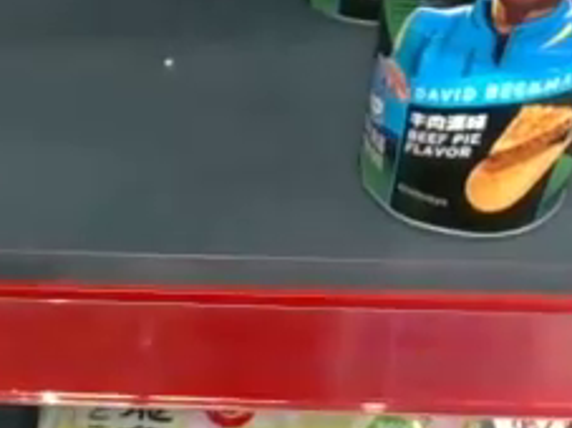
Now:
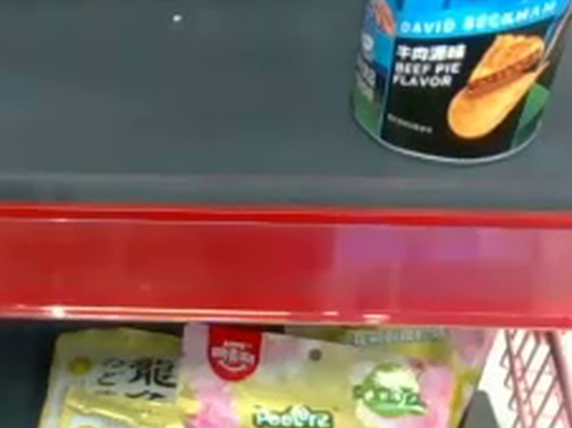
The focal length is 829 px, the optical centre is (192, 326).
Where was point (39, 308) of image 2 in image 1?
[14, 393]
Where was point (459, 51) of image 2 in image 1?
[480, 121]
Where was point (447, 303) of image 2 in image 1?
[460, 391]
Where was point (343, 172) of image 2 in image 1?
[350, 249]
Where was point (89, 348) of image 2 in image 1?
hidden
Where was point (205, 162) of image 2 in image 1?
[197, 236]
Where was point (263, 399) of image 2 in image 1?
out of view
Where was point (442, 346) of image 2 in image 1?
hidden
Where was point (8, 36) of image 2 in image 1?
out of view
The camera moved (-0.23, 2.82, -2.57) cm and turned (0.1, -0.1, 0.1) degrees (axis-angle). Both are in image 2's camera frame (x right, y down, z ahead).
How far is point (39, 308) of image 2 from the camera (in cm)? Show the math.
Same point in image 1: (14, 393)
Lens distortion: small
Corrected for the turn = (14, 393) rotated by (-0.1, 0.1, -0.1) degrees = (16, 395)
Parallax in y = 395 - 308 = 87 px
Pixels from centre = 395 - 326 = 69 px
Depth = (focal length * move down - pixels from centre * move ahead) / parallax = (829 * 2.82 - 69 * (-2.57)) / 87 = (2337.78 - (-177.33)) / 87 = 2515.11 / 87 = 28.9 cm
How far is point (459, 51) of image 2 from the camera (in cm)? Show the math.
Same point in image 1: (480, 121)
Lens distortion: small
Corrected for the turn = (480, 121) rotated by (-0.1, 0.1, -0.1) degrees = (481, 122)
Parallax in y = 122 - 51 = 71 px
Pixels from centre = 122 - 326 = -204 px
Depth = (focal length * move down - pixels from centre * move ahead) / parallax = (829 * 2.82 - (-204) * (-2.57)) / 71 = (2337.78 - 524.28) / 71 = 1813.5 / 71 = 25.5 cm
